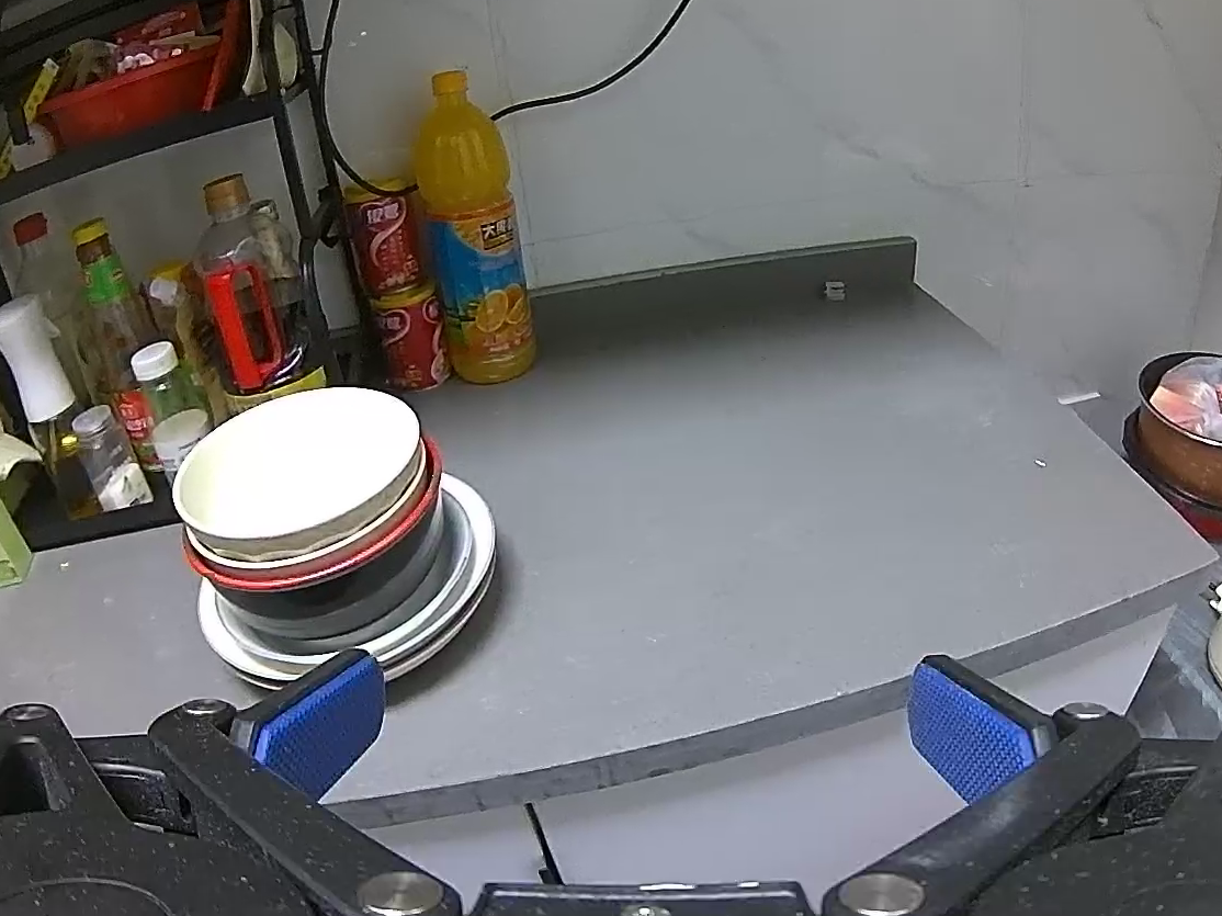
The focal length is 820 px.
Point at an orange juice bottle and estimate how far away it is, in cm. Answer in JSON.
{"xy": [459, 160], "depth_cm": 63.9}
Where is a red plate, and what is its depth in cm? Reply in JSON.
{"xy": [301, 577], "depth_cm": 39.5}
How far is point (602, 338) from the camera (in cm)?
81.0
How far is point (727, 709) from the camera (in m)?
0.436
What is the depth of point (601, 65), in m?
0.699
